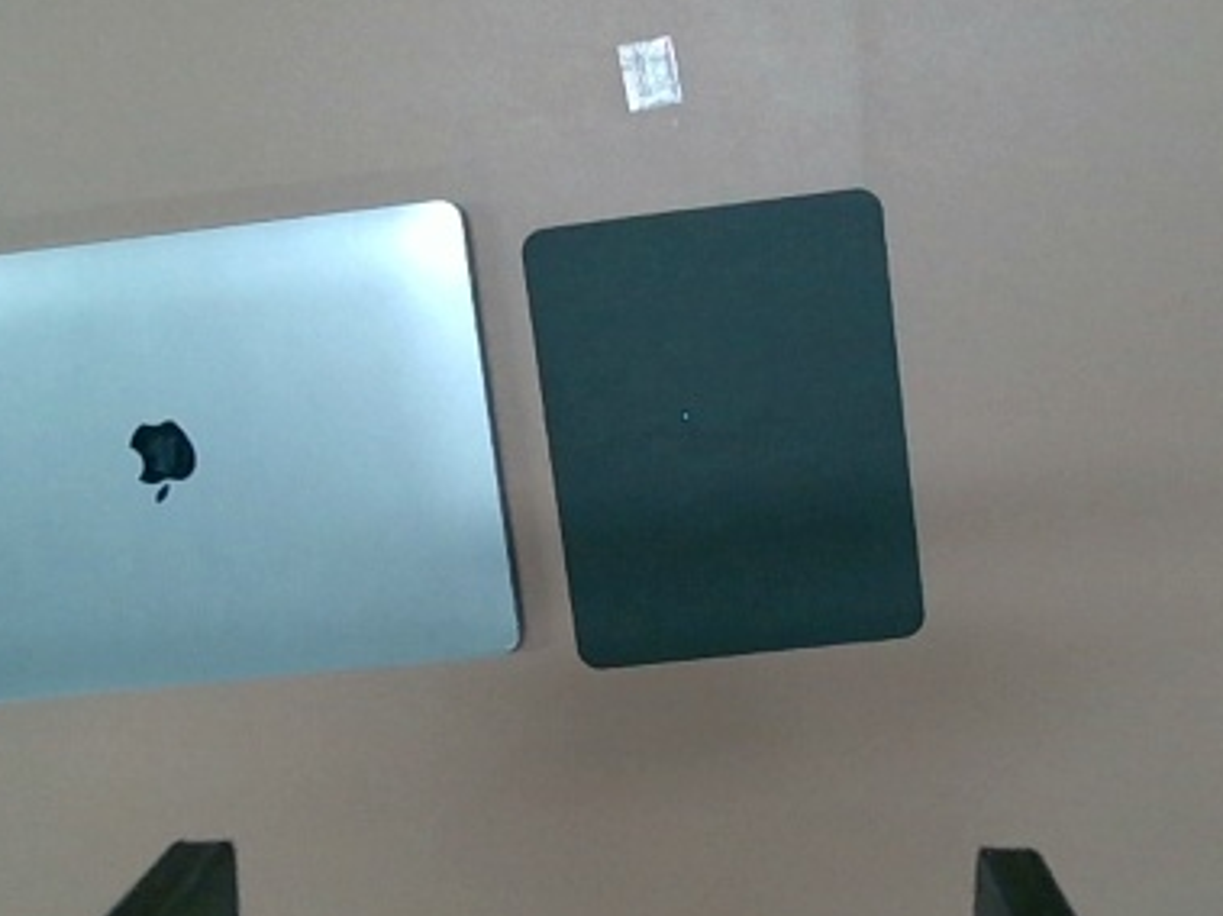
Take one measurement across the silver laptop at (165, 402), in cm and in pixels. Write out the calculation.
Real span ≈ 21.0 cm
Edge pixels: (146, 240), (200, 682)
Apparent span = √((200 - 146)² + (682 - 240)²) = 445 px
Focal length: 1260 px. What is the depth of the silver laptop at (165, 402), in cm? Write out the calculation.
Distance from the camera = focal length × real span / apparent span = 1260 × 21.0 / 445 = 59.5 cm
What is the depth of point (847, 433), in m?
0.569
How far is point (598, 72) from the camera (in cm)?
55.4
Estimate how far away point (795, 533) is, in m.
0.576
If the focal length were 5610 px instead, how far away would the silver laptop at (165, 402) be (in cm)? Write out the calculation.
Distance from the camera = focal length × real span / apparent span = 5610 × 21.0 / 445 = 264.7 cm
